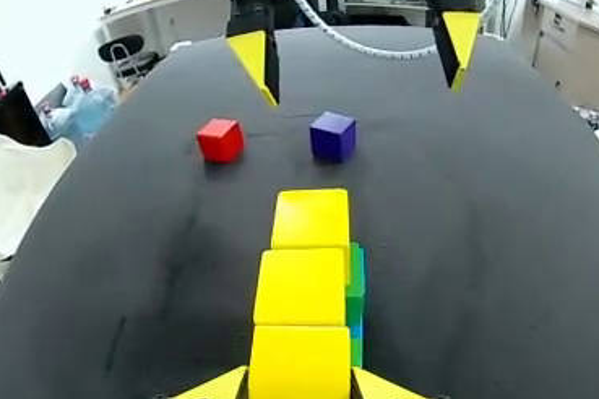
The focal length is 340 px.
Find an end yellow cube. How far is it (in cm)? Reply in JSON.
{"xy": [312, 219], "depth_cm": 13.6}
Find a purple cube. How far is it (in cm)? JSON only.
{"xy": [331, 130], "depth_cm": 27.7}
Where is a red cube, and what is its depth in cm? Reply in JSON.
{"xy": [219, 138], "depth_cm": 29.2}
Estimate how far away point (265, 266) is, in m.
0.124
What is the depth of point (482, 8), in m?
1.849
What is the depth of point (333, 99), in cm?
37.3
